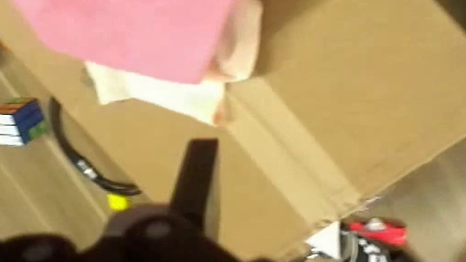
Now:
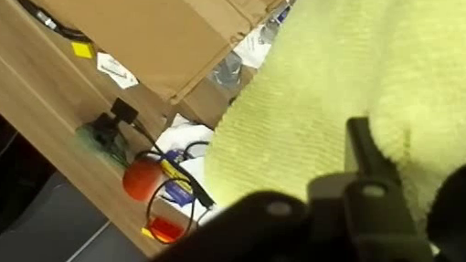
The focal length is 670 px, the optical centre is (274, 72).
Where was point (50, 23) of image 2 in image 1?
[90, 172]
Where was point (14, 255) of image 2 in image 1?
out of view
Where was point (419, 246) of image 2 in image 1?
on the gripper
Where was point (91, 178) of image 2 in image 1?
out of view
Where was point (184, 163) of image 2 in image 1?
out of view
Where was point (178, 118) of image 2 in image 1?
out of view
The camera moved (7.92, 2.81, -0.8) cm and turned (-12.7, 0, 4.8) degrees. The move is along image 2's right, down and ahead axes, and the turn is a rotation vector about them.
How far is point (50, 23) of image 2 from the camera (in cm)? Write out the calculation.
In image 1: (90, 172)
Lens distortion: small
Corrected for the turn = (90, 172) rotated by (12.7, 0, -4.8) degrees = (95, 38)
Parallax in x = 95 - 50 = 45 px
Pixels from centre = 95 - 274 = -179 px
Depth = (focal length * move right - pixels from centre * move ahead) / parallax = (670 * 7.92 - (-179) * (-0.8)) / 45 = (5306.4 - 143.2) / 45 = 5163.2 / 45 = 114.7 cm
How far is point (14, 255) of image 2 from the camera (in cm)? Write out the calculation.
In image 1: out of view, so can't triangulate
Depth by eye: about 178.0 cm
